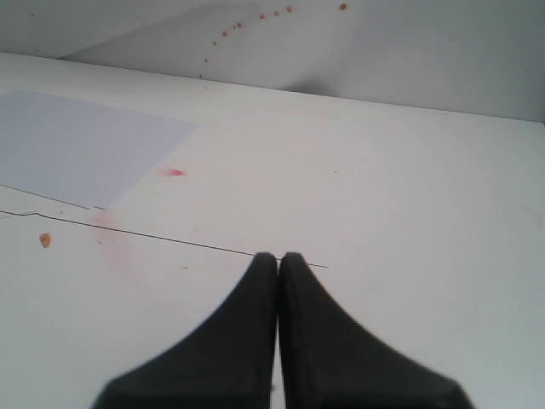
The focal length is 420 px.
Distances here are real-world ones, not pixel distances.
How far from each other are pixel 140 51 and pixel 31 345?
55.2 cm

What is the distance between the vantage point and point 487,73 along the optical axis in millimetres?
645

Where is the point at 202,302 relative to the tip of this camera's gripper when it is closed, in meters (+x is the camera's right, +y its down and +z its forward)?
(-0.058, 0.059, 0.219)

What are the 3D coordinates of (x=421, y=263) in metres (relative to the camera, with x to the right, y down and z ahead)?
(0.139, 0.071, 0.392)

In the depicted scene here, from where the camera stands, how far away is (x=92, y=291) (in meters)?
0.342

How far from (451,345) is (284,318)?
0.278m

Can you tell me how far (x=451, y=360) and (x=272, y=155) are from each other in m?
0.310

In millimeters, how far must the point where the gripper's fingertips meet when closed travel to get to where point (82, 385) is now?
224

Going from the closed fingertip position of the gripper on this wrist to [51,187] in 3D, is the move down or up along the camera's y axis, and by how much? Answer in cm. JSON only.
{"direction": "up", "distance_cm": 3.4}

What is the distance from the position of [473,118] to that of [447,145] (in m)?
0.124

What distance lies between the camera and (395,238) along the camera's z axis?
0.419 m

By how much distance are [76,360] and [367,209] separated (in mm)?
304

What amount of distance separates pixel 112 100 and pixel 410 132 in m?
0.448

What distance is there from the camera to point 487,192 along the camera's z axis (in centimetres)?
49.9

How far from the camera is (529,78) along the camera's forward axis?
63.7 cm

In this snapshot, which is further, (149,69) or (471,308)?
(149,69)

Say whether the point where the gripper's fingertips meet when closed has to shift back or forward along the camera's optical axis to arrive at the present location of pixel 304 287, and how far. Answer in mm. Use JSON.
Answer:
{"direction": "back", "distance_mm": 26}

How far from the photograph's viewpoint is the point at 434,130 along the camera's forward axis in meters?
0.625

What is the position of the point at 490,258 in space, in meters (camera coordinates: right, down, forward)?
(0.209, 0.068, 0.405)

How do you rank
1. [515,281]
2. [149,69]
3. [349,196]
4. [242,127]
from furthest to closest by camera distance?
1. [149,69]
2. [242,127]
3. [349,196]
4. [515,281]

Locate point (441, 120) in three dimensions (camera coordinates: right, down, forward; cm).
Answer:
(26.5, -10.5, 65.9)

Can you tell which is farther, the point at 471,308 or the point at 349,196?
the point at 349,196

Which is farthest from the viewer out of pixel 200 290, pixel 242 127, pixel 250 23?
pixel 250 23

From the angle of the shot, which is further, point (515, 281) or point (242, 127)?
point (242, 127)

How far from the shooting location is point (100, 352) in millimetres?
299

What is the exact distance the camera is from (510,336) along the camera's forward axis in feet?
1.088

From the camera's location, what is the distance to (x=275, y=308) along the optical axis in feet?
0.321
